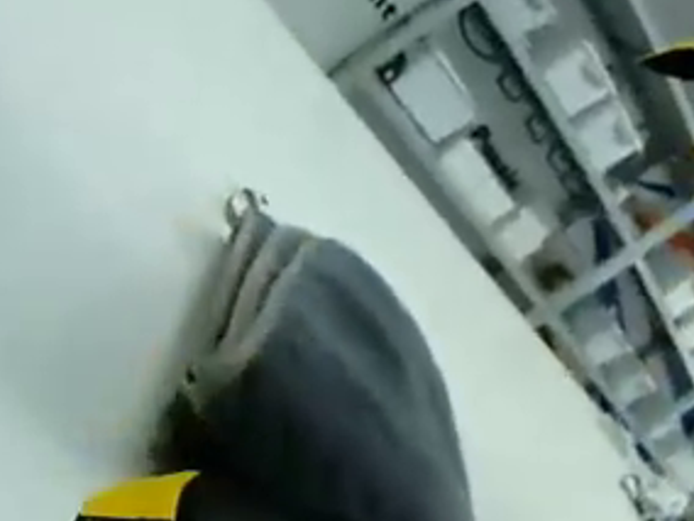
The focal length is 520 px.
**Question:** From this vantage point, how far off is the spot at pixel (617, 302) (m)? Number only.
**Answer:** 3.337

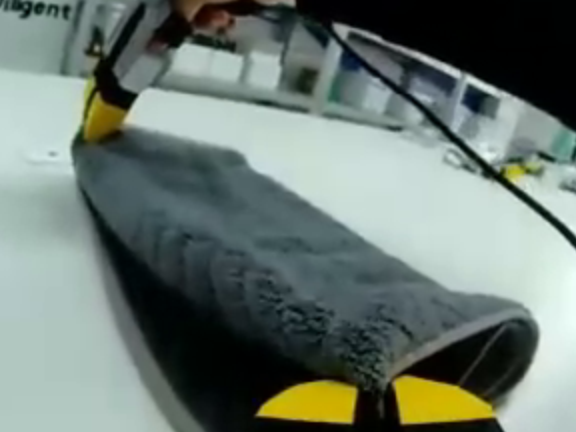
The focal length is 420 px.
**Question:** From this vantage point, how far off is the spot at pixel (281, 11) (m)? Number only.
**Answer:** 2.677

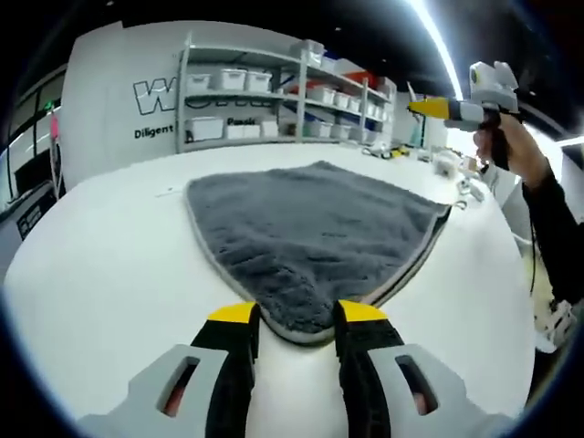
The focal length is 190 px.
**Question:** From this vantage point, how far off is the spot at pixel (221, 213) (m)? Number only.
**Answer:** 0.219

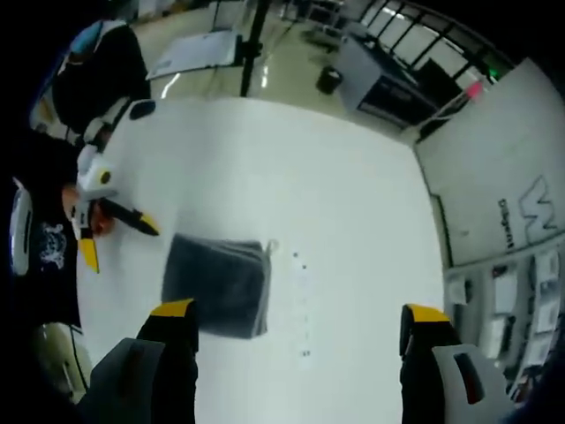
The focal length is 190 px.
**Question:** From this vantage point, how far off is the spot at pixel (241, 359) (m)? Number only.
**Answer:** 0.297

